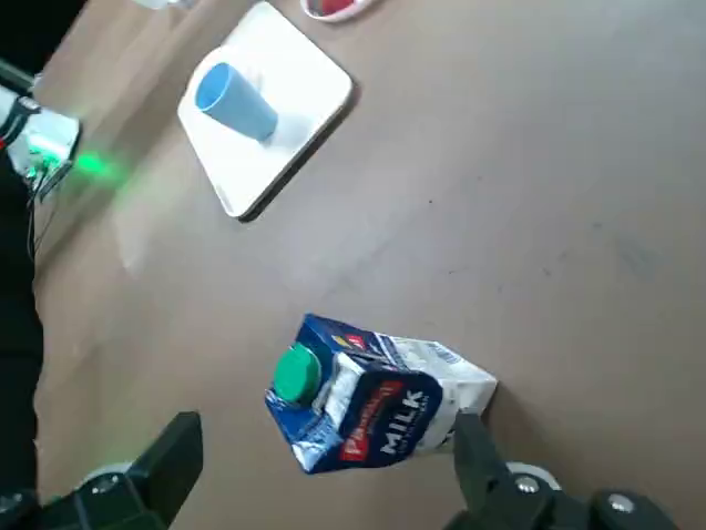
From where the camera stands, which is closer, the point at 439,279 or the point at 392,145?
the point at 439,279

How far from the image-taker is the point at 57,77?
1.419 metres

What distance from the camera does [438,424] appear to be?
0.297 metres

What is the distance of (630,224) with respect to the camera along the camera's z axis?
0.352 metres

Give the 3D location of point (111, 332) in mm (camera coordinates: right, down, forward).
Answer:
(-431, 120, 763)

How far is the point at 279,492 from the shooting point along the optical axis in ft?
1.539

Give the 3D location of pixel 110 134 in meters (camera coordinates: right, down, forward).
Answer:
(-0.582, -0.312, 1.024)

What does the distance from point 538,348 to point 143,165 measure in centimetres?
82.8

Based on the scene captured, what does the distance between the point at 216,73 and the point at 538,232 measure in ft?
1.582

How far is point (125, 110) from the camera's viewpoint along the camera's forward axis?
39.91 inches

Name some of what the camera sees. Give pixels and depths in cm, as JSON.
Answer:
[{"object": "blue-and-white milk carton", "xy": [375, 404], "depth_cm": 24.2}]

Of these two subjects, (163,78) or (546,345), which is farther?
(163,78)

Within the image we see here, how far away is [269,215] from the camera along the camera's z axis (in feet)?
2.001

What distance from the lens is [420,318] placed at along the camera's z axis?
43.4cm

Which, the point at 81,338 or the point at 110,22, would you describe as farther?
the point at 110,22

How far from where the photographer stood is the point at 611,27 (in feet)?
1.342

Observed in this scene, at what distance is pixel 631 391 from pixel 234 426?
0.431 meters

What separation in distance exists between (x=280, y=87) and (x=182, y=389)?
0.482 metres
